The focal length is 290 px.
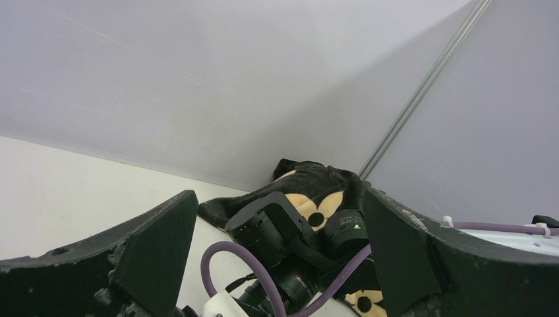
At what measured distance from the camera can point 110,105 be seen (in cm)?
58.5

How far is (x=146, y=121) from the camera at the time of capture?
0.64m

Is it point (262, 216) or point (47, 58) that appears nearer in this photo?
point (262, 216)

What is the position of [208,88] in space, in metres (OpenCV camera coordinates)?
(-0.176, -0.165, 0.666)

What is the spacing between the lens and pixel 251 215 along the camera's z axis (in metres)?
0.27

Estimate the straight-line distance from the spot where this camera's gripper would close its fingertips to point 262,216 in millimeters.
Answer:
131

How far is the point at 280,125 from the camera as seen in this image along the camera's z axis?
817mm

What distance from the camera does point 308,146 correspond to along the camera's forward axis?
909 mm

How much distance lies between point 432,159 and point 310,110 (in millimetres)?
444

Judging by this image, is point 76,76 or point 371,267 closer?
point 371,267

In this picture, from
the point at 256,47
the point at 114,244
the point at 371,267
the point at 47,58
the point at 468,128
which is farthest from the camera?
the point at 468,128

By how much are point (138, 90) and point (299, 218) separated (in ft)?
1.59

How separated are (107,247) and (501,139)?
3.251 feet

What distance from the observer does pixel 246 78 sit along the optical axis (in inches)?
27.54

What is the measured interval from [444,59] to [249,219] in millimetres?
1006

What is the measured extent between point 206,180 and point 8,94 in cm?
43.5

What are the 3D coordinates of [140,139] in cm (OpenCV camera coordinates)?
(-32.9, -4.5, 64.9)

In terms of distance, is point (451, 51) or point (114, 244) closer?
point (114, 244)

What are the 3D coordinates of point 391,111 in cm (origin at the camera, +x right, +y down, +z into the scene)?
(38.7, -17.0, 101.7)

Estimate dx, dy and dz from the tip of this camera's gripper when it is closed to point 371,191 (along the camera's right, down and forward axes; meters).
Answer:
(0.044, -0.003, -0.012)

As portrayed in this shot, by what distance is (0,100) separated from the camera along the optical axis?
1.639ft

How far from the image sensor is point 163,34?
56.7 cm

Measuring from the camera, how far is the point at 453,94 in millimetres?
937

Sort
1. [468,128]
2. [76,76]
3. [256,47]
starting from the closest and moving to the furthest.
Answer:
[76,76]
[256,47]
[468,128]

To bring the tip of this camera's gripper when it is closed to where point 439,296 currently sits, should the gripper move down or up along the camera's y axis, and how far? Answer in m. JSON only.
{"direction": "down", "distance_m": 0.018}

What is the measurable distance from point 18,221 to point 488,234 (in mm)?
574

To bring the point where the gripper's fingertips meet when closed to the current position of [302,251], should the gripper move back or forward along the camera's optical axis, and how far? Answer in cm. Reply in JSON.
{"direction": "forward", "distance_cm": 12.5}
